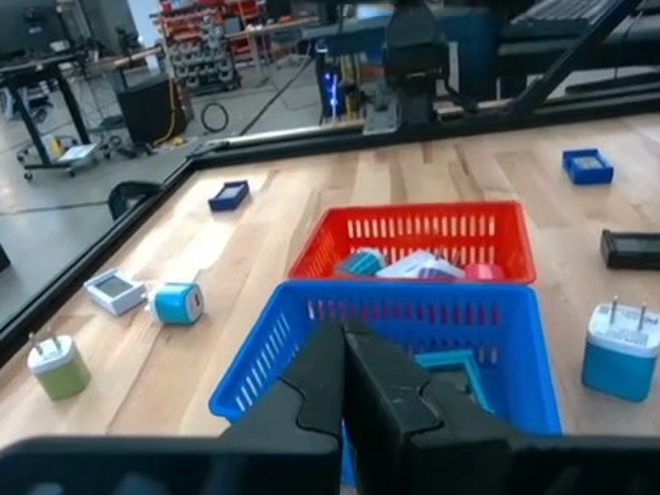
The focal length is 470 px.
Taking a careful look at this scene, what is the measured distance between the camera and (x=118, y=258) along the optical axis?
1.659 feet

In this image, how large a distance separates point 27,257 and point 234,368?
2.899m

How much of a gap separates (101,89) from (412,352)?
18.310 feet

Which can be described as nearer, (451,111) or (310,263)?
(310,263)

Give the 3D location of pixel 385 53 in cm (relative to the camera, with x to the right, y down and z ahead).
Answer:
(7.6, -27.0, 65.8)

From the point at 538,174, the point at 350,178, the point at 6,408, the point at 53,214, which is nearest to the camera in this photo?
the point at 6,408

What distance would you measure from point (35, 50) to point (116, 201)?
356.7 cm

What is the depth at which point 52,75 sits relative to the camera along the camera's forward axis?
341.8cm

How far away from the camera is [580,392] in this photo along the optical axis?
0.267 m

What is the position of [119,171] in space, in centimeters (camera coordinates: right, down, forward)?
(-174.6, -63.1, 374.6)

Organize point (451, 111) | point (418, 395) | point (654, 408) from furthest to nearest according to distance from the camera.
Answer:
point (451, 111)
point (654, 408)
point (418, 395)

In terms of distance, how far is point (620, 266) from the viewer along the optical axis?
1.180 ft

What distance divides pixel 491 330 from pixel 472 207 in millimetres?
122

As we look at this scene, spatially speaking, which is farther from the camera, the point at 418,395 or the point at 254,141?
the point at 254,141

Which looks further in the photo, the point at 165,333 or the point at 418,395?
the point at 165,333

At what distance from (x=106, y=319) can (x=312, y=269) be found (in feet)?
0.663

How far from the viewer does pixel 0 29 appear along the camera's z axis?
10.298 ft

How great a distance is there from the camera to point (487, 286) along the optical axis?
0.887ft

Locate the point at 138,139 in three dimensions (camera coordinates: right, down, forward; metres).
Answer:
(-1.721, -0.965, 4.066)

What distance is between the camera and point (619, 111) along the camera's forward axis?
65.6cm

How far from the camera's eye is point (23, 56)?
10.822 feet

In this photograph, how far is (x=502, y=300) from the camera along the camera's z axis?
26.9cm

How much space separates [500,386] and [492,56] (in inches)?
32.51
